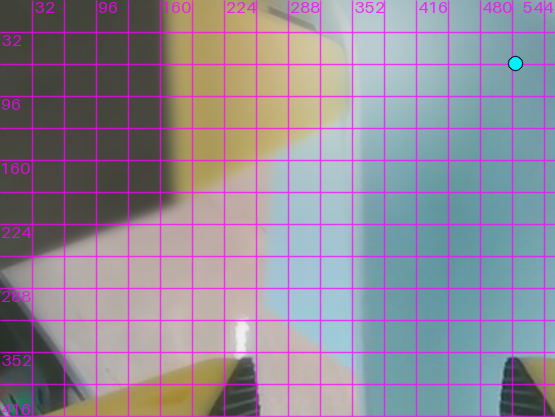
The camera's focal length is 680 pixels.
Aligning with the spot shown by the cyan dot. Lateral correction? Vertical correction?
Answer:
right 27 millimetres, up 26 millimetres
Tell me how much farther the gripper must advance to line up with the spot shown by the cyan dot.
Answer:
57 millimetres
